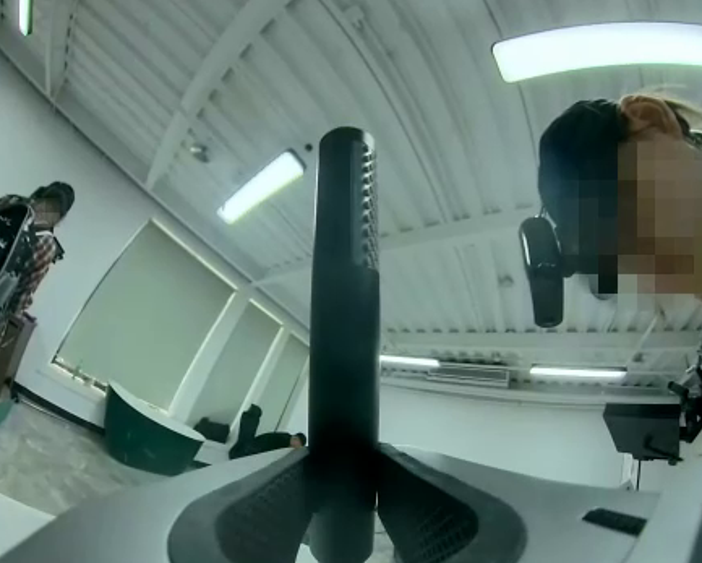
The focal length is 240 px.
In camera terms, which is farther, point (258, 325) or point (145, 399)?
point (258, 325)

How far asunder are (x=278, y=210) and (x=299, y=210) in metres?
0.256

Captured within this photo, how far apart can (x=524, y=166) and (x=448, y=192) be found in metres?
0.572

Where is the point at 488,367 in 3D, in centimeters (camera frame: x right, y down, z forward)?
(204.6, 119.6, 322.7)

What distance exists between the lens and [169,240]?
2.876 meters

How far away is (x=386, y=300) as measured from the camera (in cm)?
321.1

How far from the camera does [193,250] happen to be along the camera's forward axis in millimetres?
3086

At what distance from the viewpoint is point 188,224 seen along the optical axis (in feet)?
9.178

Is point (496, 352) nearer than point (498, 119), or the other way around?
point (498, 119)

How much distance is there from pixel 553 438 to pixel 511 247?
3.282 m

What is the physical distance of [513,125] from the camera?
129.5 centimetres

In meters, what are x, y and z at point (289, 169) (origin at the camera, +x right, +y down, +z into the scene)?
(-0.417, -0.792, 1.659)

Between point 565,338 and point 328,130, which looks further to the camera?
point 565,338

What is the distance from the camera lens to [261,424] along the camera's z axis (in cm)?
343.2

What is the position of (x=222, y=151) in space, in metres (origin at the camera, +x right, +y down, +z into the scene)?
(-1.165, -1.258, 2.072)

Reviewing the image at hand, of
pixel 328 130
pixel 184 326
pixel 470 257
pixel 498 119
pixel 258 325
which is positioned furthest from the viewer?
pixel 258 325

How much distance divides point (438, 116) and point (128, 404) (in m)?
3.456

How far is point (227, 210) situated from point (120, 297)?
1.819 metres

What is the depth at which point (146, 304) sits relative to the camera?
2.545 m

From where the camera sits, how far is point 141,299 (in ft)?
8.212

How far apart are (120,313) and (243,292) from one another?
1.762m

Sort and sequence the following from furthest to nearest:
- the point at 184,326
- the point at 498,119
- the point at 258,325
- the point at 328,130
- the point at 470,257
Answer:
the point at 258,325 → the point at 184,326 → the point at 470,257 → the point at 328,130 → the point at 498,119

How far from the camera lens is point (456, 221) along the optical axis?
6.445ft
